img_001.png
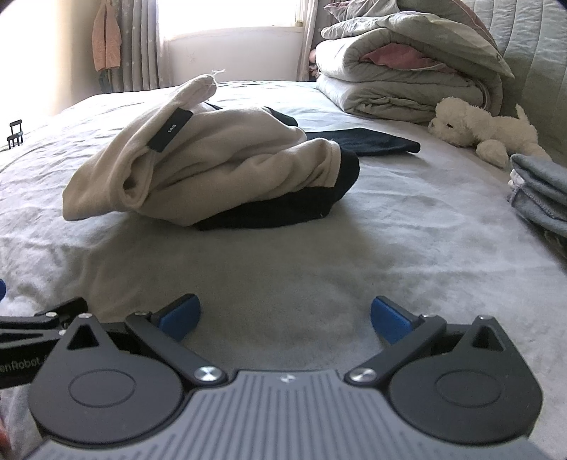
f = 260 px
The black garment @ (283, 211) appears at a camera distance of 20.7 centimetres.
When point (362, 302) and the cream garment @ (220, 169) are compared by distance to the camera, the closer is point (362, 302).
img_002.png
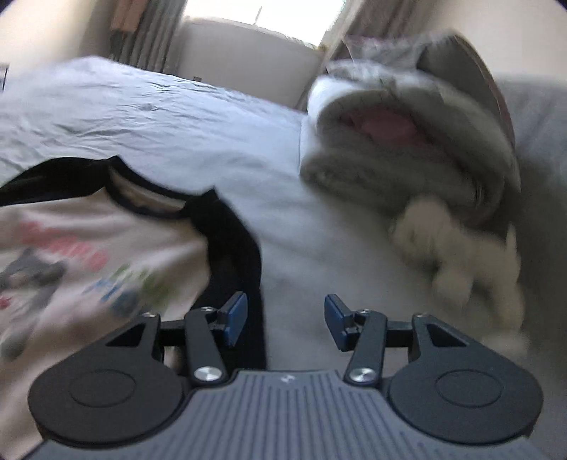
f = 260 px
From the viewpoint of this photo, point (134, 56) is 173.8 centimetres away.
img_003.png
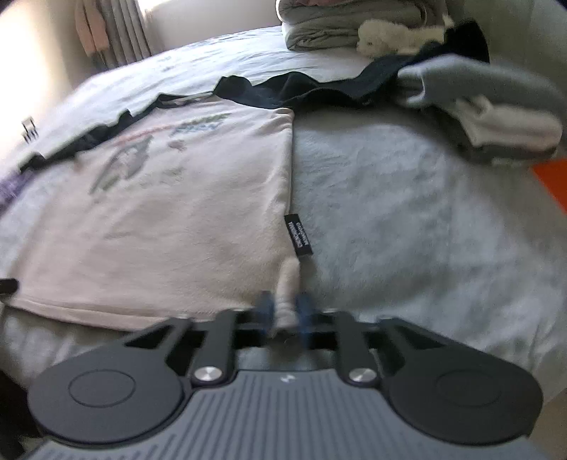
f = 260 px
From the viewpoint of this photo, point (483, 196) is 19.3 centimetres away.
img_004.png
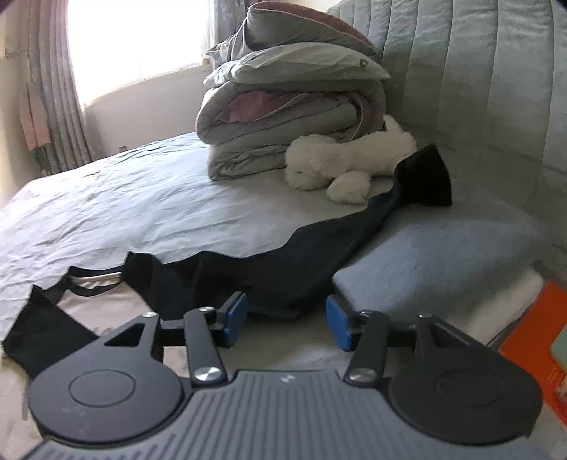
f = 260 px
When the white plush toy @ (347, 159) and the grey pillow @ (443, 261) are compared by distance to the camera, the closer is the grey pillow.
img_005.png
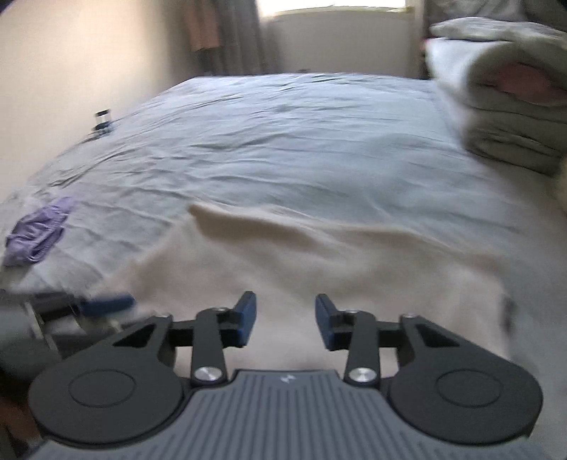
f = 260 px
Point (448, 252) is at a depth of 22.0 centimetres.
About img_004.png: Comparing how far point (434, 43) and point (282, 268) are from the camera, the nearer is point (282, 268).
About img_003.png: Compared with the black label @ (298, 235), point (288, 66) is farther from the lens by 30.8 centimetres.
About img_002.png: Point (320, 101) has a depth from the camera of 49.9 centimetres.
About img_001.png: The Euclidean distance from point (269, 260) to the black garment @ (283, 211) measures 4.9 centimetres.
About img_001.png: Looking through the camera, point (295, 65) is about 201.5 centimetres away.
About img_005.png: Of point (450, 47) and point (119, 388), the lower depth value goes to point (119, 388).
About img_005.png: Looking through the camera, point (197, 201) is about 35.7 centimetres away.
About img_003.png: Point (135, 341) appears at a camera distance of 6.6 centimetres.
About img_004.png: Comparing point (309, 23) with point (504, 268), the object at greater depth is point (309, 23).
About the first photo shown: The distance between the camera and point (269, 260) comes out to 17.4 centimetres.
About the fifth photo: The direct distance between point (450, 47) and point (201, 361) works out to 84.4 centimetres.
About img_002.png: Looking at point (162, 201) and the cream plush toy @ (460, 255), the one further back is the cream plush toy @ (460, 255).
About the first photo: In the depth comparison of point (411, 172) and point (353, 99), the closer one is point (411, 172).
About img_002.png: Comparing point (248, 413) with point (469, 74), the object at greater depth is point (469, 74).
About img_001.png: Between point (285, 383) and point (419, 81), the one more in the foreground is point (285, 383).
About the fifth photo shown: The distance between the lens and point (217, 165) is 43.9 centimetres.
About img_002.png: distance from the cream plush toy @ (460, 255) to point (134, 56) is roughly 277.6 centimetres
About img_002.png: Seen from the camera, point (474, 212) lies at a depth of 55.4 centimetres.
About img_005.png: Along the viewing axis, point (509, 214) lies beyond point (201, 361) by 19.9 centimetres.
